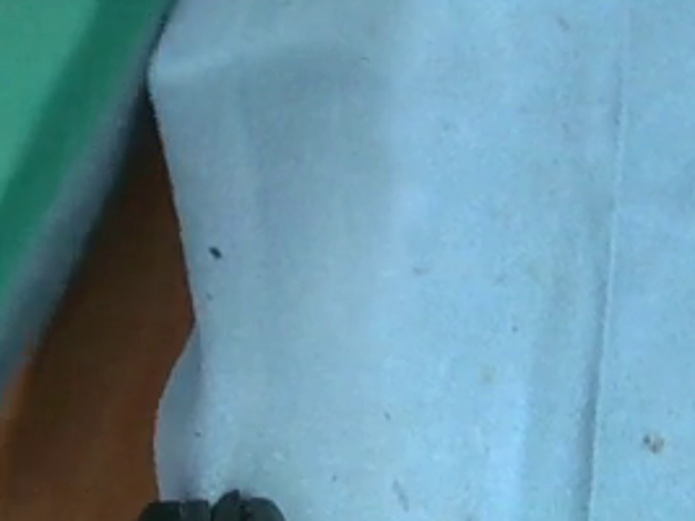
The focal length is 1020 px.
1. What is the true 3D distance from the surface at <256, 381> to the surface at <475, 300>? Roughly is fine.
1 inch.
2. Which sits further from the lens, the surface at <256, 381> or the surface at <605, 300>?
The surface at <605, 300>.
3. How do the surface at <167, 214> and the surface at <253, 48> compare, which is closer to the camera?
The surface at <253, 48>.
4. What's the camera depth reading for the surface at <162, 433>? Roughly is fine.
4 inches.
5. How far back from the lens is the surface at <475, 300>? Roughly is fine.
4 inches.
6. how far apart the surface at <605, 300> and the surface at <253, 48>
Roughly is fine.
2 inches.
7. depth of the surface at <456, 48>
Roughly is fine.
4 inches.
